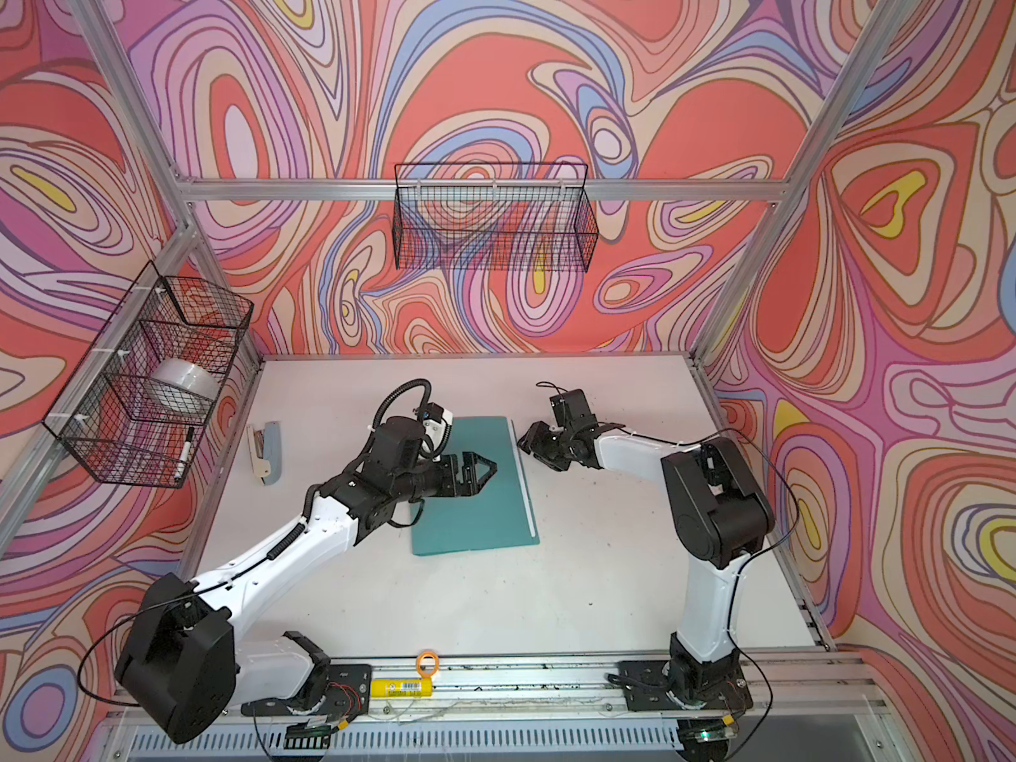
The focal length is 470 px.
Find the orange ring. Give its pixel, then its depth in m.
(424, 653), 0.773 m
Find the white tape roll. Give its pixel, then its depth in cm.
(195, 377), 77.2 cm
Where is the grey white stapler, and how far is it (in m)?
(265, 442), 1.025 m
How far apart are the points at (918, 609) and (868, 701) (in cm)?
18.5
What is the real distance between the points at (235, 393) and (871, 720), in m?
1.40
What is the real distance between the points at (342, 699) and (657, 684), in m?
0.50
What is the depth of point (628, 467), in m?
0.69
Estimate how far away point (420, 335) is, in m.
1.23
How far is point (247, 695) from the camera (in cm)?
52.8
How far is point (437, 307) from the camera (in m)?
1.17
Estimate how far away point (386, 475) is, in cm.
61.8
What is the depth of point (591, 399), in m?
1.15
